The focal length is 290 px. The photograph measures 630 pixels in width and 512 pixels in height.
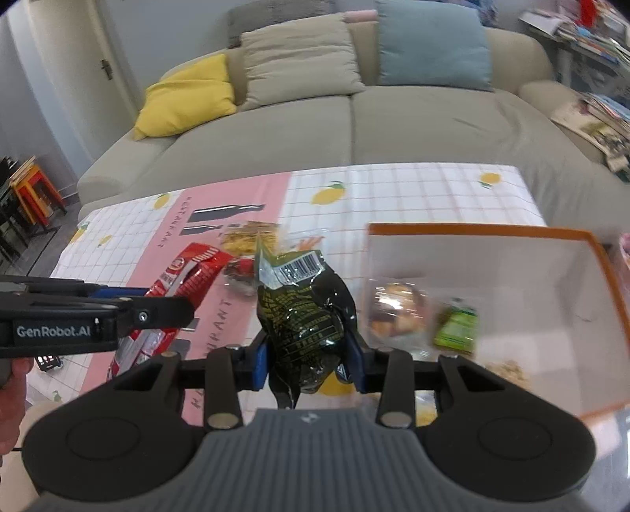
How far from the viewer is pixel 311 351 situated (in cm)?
11.5

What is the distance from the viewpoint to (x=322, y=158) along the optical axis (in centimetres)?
66.1

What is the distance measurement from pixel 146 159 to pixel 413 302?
1.048 m

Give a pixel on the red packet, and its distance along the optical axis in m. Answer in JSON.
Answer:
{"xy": [184, 275], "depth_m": 0.159}

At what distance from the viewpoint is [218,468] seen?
0.131 feet

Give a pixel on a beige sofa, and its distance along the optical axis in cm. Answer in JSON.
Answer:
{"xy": [354, 130], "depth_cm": 74.0}

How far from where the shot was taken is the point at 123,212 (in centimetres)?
70.4

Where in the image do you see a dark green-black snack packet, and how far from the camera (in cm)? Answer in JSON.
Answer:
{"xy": [305, 310], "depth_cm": 12.3}

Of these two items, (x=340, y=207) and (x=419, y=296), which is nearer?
(x=419, y=296)

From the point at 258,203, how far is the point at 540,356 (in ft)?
1.790

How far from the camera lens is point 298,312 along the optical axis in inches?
4.80

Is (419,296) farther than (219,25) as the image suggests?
No

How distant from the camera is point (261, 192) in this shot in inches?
23.59

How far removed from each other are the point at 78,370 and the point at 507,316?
26.96 inches

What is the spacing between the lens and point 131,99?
230.3 cm

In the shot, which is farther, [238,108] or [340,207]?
[238,108]

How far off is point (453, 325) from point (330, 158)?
49.9 centimetres

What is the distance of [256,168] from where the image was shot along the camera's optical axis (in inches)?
26.89

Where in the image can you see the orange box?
(591, 252)

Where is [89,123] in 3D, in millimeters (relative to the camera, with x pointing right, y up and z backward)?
(-1989, 1281, -1863)

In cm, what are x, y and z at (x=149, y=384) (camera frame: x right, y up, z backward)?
(-4.7, -3.5, -7.2)
